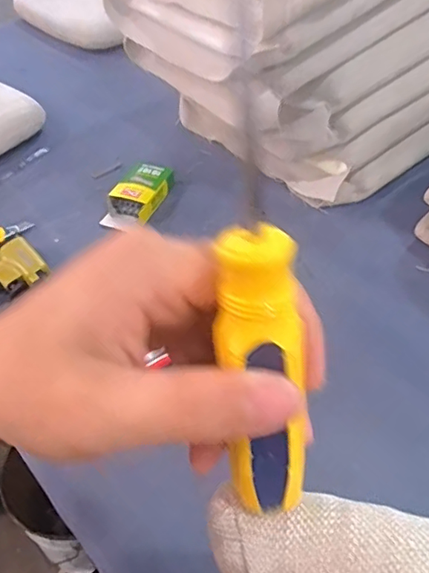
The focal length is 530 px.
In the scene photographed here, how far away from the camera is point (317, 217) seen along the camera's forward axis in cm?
93.3

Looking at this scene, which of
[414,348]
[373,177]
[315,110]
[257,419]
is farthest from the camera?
[373,177]

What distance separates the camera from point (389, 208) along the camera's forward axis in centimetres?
94.3

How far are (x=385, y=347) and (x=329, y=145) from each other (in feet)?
1.140

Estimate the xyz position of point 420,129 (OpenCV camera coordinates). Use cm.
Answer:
(36.7, -28.1, 97.3)

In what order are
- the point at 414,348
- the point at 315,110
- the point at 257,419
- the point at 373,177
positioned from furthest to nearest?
the point at 373,177 > the point at 315,110 > the point at 414,348 > the point at 257,419

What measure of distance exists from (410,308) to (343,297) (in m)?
0.096

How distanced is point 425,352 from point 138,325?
0.643m

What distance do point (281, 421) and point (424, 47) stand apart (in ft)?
2.876

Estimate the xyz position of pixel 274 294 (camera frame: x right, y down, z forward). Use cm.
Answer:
(1.8, 0.2, 16.3)

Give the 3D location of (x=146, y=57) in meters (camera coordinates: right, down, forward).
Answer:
(-0.137, -0.458, 1.045)

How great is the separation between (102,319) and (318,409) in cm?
56.9

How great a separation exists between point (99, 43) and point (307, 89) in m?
0.902

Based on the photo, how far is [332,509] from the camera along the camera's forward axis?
0.694 feet

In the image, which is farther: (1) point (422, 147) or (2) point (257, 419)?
(1) point (422, 147)

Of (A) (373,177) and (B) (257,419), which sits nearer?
(B) (257,419)

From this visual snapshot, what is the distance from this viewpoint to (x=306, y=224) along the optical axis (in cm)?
92.2

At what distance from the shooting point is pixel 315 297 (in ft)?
2.556

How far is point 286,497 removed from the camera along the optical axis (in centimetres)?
19.9

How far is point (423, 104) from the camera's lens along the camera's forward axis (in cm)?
95.4

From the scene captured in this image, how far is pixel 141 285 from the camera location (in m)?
0.175

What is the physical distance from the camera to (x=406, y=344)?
0.745 meters
